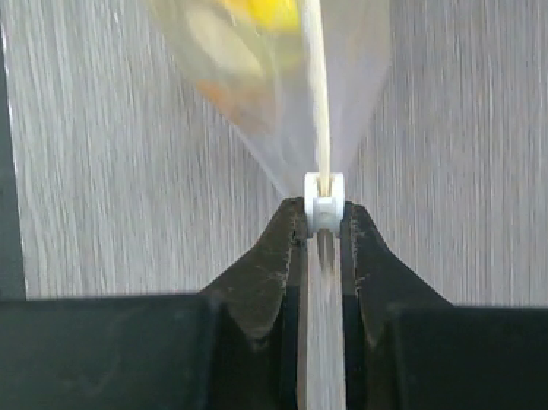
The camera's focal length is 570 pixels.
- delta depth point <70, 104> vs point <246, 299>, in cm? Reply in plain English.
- From the viewpoint, point <70, 104> is farther than point <246, 299> by approximately 23.5 cm.
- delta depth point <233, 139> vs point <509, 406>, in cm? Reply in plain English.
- From the viewpoint, point <233, 139> is farther than point <509, 406> by approximately 30.4 cm.
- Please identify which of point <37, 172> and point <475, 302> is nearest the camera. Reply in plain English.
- In this photo, of point <37, 172> and point <475, 302>, the one closer to the camera is point <37, 172>.
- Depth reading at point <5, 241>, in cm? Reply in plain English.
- Point <5, 241> has a depth from the camera of 33.8 cm.
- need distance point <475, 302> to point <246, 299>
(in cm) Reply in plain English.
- A straight line from point <475, 302> to point <246, 299> would be 32.6 cm long.
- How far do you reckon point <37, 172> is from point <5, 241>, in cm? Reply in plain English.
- The distance of point <37, 172> from point <5, 241> is about 4.4 cm.
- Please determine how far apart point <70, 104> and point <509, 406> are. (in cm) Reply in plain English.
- In the real scene, point <70, 104> and point <509, 406> are separated by 32.2 cm, point to point.
